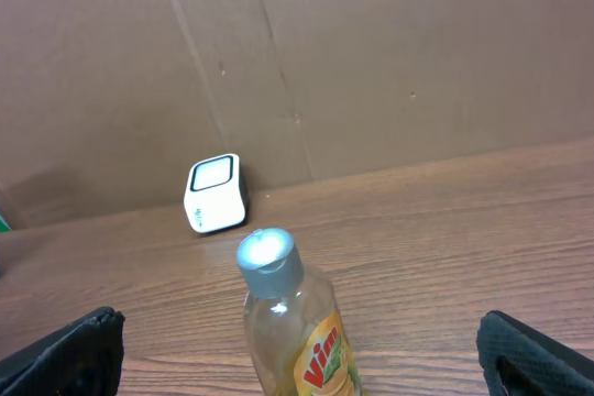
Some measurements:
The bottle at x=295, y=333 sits 9.8 centimetres from the gripper's fingertips.
